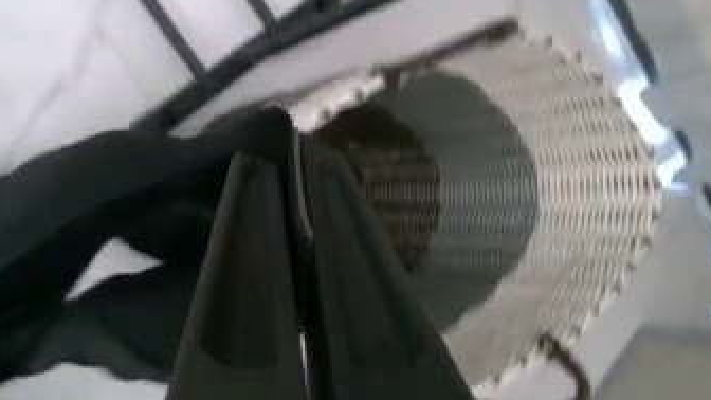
Q: Please report the distance between the lens and the spot at [498, 9].
[A] 7.2 feet [B] 12.2 feet [C] 20.8 feet [D] 4.2 feet
A: D
Q: Please report the distance between the lens and the spot at [538, 394].
[A] 4.4 feet [B] 7.8 feet
A: A
Q: Please report the distance between the lens and the spot at [517, 280].
[A] 2.8 feet [B] 5.6 feet
A: A
